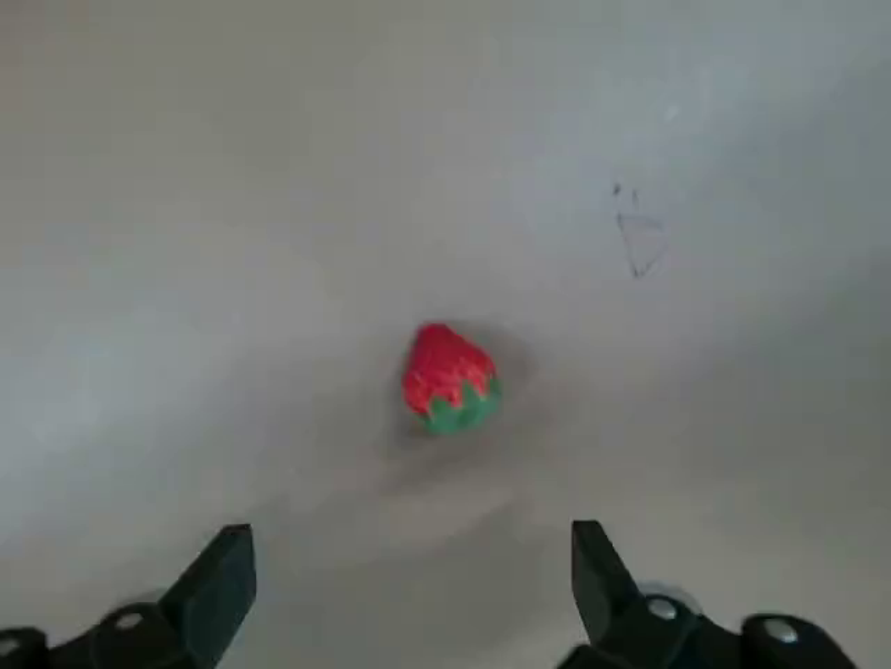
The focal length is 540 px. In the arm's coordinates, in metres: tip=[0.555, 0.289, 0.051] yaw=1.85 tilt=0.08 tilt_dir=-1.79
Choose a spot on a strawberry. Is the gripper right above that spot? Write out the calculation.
Strawberry: pixel (450, 382)
Spot straight below the gripper: (431, 480)
Gap right in the image ≈ 0.009 m
Gap up in the image ≈ 0.039 m
Image right, in the arm's axes = (cos(yaw), sin(yaw)) = (cos(1.85), sin(1.85)) = (-0.276, 0.961)
Image up, in the arm's axes = (-sin(yaw), cos(yaw)) = (-0.961, -0.276)
Move = gap right · image right + gap up · image up = 0.009 · (-0.276, 0.961) + 0.039 · (-0.961, -0.276) = (-0.040, -0.002) m
Goal = tip + move = (0.555, 0.289) + (-0.040, -0.002) = (0.515, 0.287) m
Length of the move = √((-0.040)² + (-0.002)²) = 0.040 m
Lined up (within 0.02 m)? 0.040 ≥ 0.02, so no
